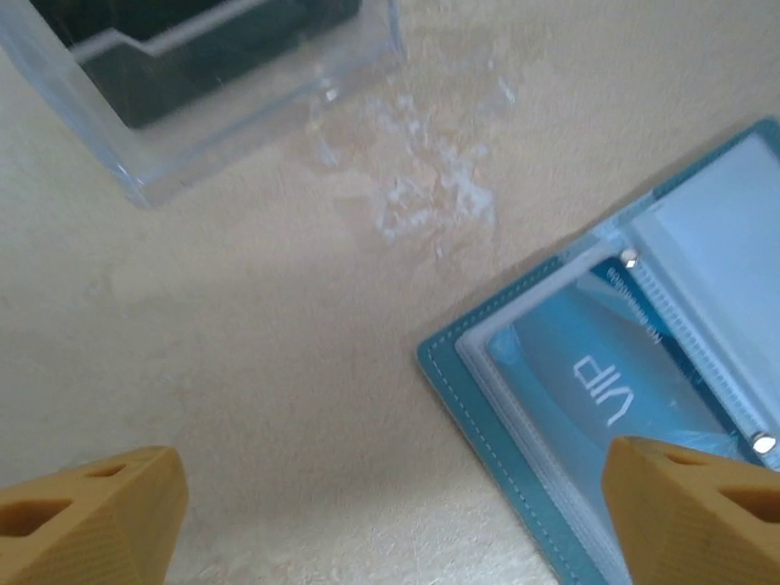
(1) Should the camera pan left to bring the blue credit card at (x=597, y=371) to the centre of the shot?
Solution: No
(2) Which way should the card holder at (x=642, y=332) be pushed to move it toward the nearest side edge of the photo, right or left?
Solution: Right
